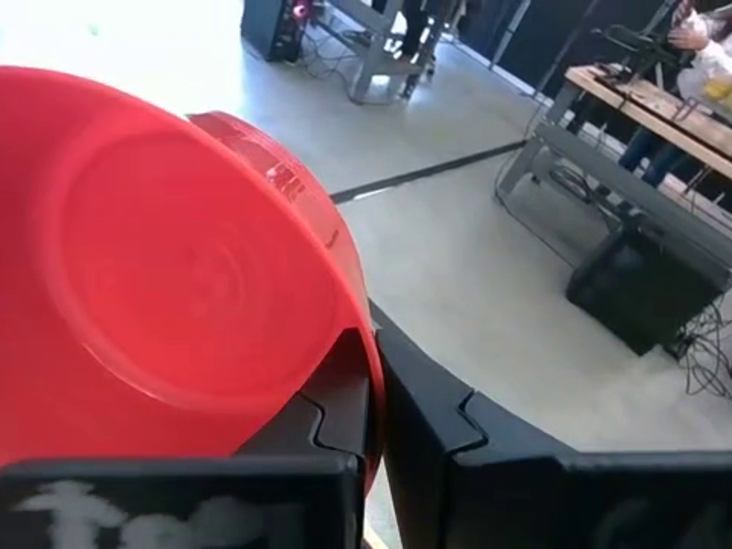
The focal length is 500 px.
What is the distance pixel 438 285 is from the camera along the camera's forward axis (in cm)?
228.1

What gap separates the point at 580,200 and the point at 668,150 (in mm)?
516

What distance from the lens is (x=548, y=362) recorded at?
7.215 ft

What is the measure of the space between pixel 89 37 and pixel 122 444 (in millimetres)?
3442

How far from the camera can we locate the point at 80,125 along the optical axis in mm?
114

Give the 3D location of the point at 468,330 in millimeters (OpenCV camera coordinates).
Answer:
(434, 236, 2150)

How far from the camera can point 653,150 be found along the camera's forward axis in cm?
291.2

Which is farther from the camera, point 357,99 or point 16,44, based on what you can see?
point 357,99

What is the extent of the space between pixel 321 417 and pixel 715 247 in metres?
2.769

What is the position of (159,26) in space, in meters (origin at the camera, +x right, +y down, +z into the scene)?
(-1.385, -1.660, 3.215)

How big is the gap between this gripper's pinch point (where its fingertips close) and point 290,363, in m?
0.046

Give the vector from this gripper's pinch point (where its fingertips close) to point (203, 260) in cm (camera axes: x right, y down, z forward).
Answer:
(-5.1, -2.2, 3.3)

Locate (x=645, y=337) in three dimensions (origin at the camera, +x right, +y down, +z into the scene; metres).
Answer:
(1.316, 0.298, 2.421)

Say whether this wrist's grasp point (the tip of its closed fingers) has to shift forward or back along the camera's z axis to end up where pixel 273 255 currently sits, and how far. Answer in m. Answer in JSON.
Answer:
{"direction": "forward", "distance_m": 0.030}

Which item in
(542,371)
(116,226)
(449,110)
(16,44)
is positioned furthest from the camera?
(449,110)

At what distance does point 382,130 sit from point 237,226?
3211mm

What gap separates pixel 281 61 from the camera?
345.3cm

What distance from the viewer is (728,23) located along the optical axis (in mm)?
2620

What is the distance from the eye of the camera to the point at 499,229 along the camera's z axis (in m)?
2.840

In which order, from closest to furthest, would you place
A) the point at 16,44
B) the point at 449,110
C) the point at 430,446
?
the point at 430,446 < the point at 16,44 < the point at 449,110

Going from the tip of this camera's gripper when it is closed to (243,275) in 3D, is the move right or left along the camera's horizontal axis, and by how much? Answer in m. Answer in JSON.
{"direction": "left", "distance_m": 0.039}

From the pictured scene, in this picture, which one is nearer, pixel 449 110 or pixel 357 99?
pixel 357 99

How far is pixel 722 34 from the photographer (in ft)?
8.631

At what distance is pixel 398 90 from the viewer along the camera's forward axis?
12.272 ft

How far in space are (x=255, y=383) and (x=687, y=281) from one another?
252.0 centimetres

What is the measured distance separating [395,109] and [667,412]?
2448 mm

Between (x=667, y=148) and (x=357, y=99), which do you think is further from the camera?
(x=357, y=99)
